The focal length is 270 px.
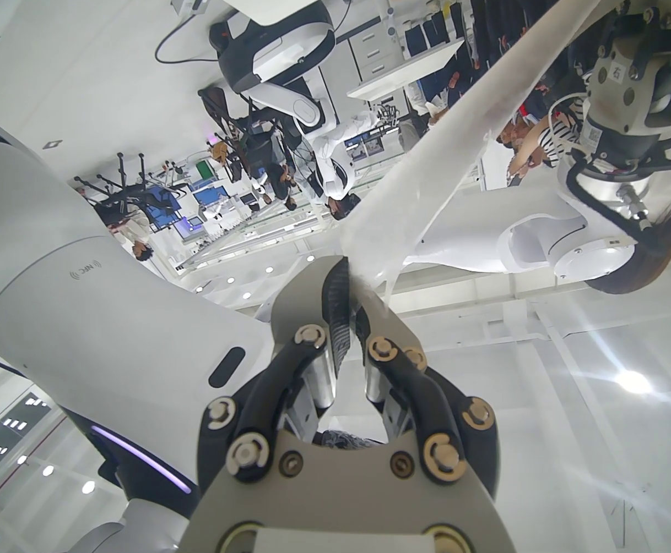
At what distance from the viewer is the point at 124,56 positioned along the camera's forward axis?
1.381m

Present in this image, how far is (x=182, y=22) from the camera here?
1.270 metres

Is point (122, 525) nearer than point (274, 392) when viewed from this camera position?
No

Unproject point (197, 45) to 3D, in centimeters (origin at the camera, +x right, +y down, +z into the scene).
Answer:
(-86.4, -143.3, 158.7)

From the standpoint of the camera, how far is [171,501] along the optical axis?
0.989 feet

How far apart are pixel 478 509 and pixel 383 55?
319.5 centimetres

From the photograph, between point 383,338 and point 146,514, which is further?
point 146,514

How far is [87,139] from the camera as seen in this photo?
2.200 meters

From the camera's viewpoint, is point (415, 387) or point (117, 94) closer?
point (415, 387)

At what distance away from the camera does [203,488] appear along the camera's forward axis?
5.9 centimetres

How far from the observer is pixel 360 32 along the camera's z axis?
7.454 ft

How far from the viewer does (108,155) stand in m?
2.786

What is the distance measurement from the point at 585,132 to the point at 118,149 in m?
3.763

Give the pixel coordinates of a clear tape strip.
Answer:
(462,126)

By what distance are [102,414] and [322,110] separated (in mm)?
1919

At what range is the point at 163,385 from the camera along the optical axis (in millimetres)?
324

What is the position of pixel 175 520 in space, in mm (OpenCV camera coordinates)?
(-194, 293, 297)

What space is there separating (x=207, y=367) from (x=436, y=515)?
14.81 inches
